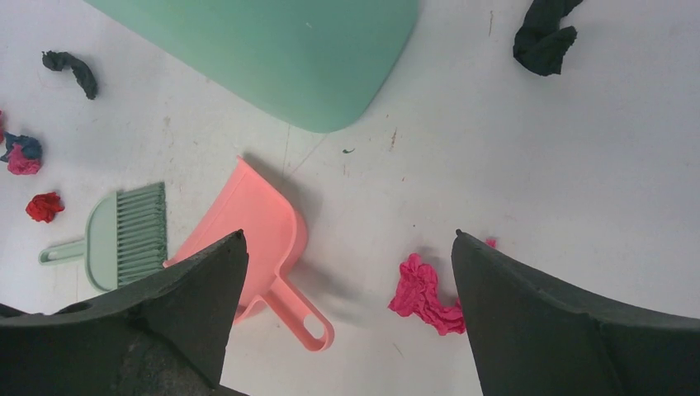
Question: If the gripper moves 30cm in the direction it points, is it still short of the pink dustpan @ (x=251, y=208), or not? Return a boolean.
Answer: False

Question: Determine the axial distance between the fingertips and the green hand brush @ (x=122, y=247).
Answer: Approximately 13.5cm.

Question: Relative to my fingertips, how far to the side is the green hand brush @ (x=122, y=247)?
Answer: 26.9cm to the left, roughly.

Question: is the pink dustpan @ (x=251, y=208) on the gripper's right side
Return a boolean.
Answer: False

